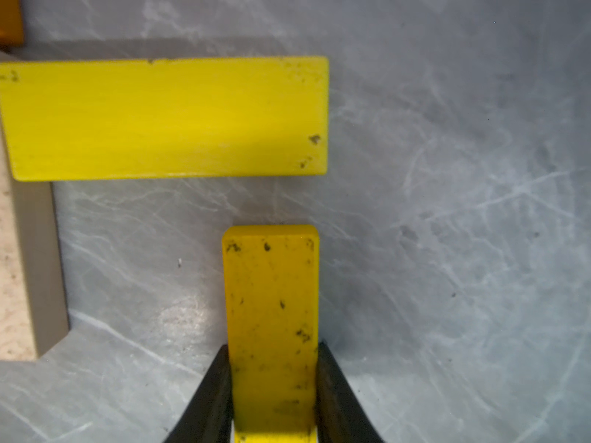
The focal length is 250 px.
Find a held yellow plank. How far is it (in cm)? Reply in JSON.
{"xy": [271, 299], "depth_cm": 7.9}
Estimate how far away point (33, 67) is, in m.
0.069
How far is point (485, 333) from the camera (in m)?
0.100
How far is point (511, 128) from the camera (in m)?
0.086
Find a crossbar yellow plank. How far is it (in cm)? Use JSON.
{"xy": [162, 118], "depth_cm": 7.1}
